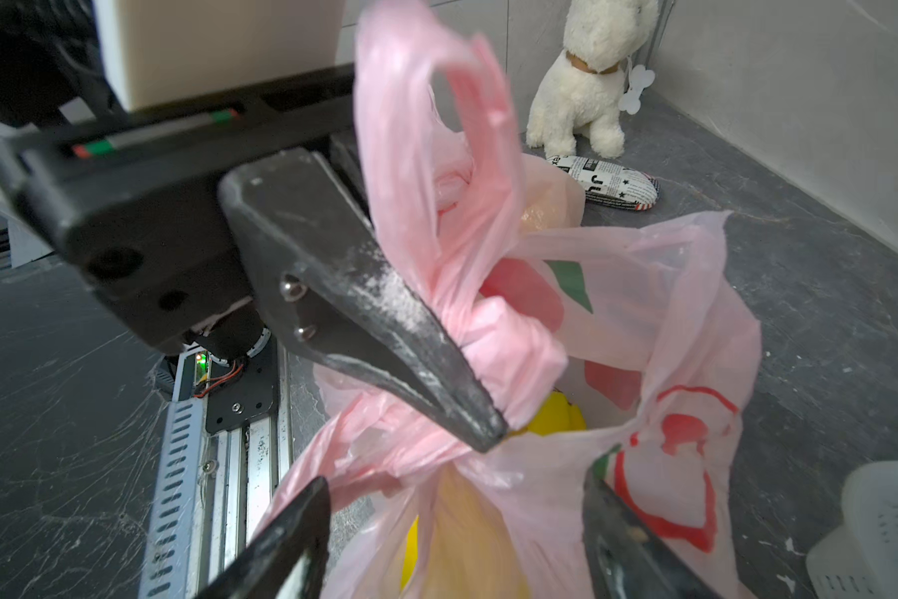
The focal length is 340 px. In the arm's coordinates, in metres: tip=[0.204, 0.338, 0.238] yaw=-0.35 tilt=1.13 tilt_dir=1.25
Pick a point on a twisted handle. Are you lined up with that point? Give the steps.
Twisted handle: pixel (414, 130)
Where the gripper would land if it went straight down: (479, 549)
Gap right in the picture ≈ -0.005 m
Gap up in the picture ≈ 0.040 m
Picture right, in the arm's axes = (cos(yaw), sin(yaw)) = (cos(-0.35), sin(-0.35)) = (0.939, -0.343)
Picture up, in the arm's axes = (-sin(yaw), cos(yaw)) = (0.343, 0.939)
Move = gap right · picture right + gap up · picture up = -0.005 · (0.939, -0.343) + 0.040 · (0.343, 0.939) = (0.009, 0.039) m
Goal = tip + move = (0.204, 0.338) + (0.009, 0.039) = (0.213, 0.377) m
Distance to move = √(0.009² + 0.039²) = 0.040 m
Lined up (within 0.02 m)? 0.040 ≥ 0.02, so no
